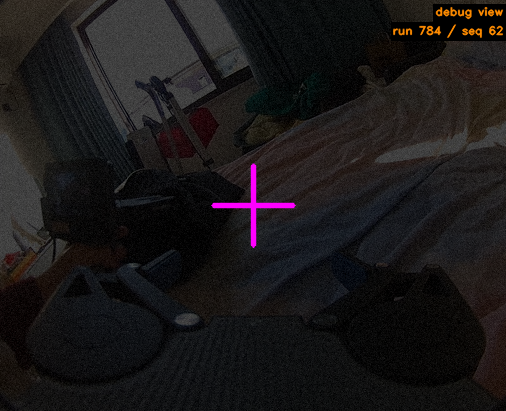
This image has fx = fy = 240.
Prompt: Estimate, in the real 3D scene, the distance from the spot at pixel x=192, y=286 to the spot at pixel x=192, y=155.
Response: I'd say 1.20m.

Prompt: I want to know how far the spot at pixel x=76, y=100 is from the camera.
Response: Estimated at 1.45m.

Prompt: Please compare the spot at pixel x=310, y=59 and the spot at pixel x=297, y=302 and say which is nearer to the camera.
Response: I'd say the spot at pixel x=297, y=302.

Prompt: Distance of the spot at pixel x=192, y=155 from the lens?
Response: Around 1.39m.

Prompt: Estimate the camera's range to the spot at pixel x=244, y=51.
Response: Its depth is about 1.40m.

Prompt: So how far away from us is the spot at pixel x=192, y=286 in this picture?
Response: Its depth is about 0.29m.

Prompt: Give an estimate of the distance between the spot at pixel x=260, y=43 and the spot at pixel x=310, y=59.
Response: It comes to 0.37m.

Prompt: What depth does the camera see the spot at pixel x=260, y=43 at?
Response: 1.37m from the camera.

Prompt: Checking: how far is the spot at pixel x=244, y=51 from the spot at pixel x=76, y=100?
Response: I get 1.47m.

